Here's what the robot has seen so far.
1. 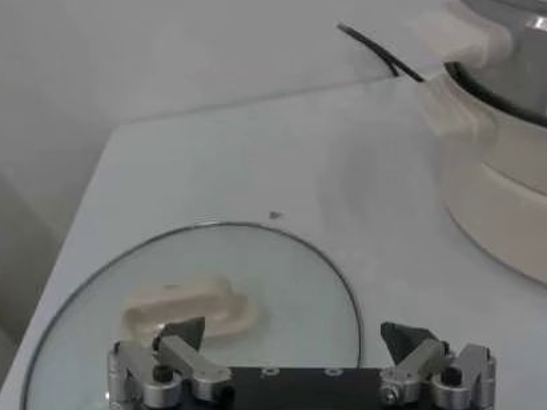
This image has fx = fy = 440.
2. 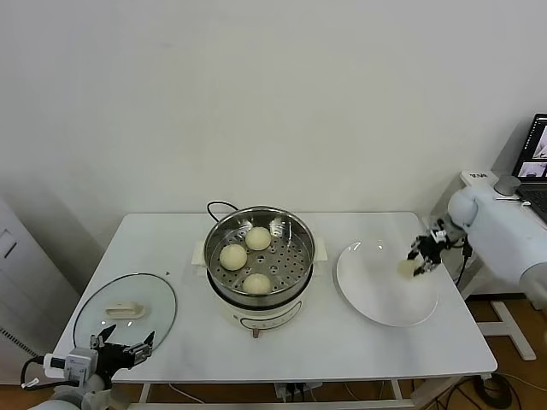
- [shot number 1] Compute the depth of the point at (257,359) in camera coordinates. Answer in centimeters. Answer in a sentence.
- The depth is 34.7 cm.
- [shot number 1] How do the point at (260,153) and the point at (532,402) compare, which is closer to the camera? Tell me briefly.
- The point at (532,402), I think.
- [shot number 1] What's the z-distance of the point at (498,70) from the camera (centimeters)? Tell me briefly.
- Maybe 30.7 cm.
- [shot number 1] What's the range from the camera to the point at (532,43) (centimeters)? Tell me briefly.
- Around 27.9 cm.
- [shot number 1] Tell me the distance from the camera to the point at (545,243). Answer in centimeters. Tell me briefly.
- Depth: 34.1 cm.
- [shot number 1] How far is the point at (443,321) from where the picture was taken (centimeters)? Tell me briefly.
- Roughly 35.6 cm from the viewpoint.
